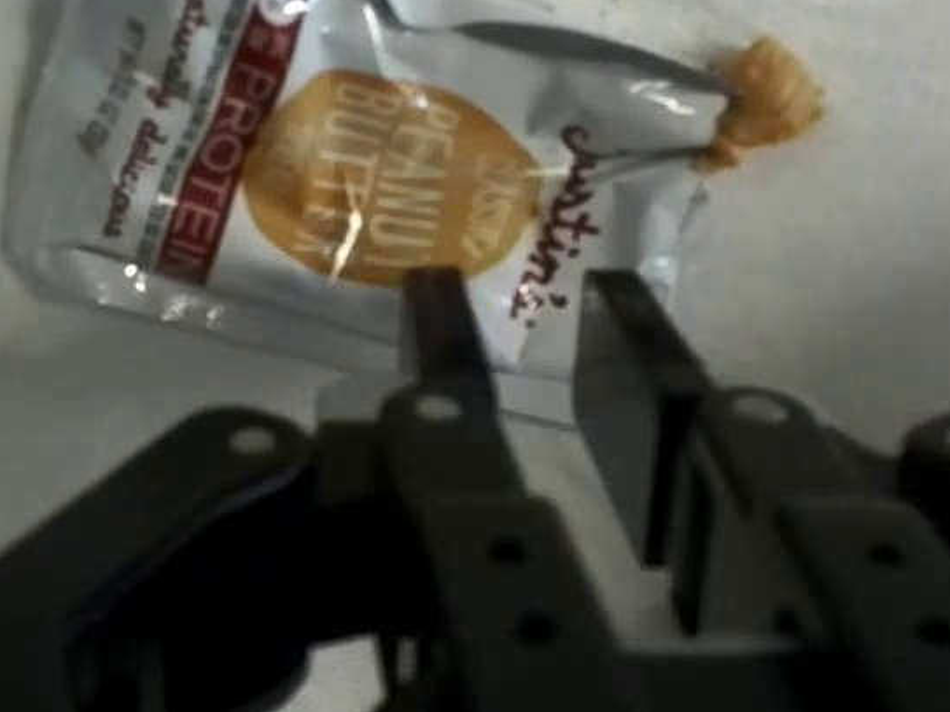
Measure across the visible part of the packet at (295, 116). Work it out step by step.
True span ≈ 9.8 cm
Edge pixels: (51, 44), (682, 230)
Span in pixels = √((682 − 51)² + (230 − 44)²) = 658 px
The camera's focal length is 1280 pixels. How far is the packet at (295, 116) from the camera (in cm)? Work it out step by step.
Distance from the camera = focal length × true span / span in pixels = 1280 × 9.8 / 658 = 19.1 cm
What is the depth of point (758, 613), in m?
0.115
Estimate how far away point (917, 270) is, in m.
0.197
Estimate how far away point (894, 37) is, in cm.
18.4
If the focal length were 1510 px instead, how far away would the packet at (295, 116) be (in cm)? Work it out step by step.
Distance from the camera = focal length × true span / span in pixels = 1510 × 9.8 / 658 = 22.5 cm
